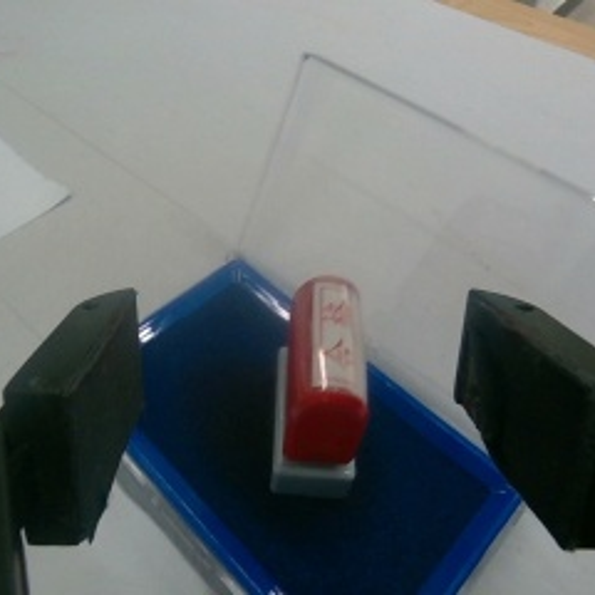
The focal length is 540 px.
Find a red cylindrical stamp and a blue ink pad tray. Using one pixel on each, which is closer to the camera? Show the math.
Red cylindrical stamp: at (328, 407), depth ≈ 13.3 cm
Blue ink pad tray: at (392, 539), depth ≈ 15.8 cm
Compare the depths: 13.3 < 15.8
Closer to the camera: red cylindrical stamp
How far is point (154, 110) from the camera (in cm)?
31.8
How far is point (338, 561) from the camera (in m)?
0.15
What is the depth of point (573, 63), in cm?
36.2
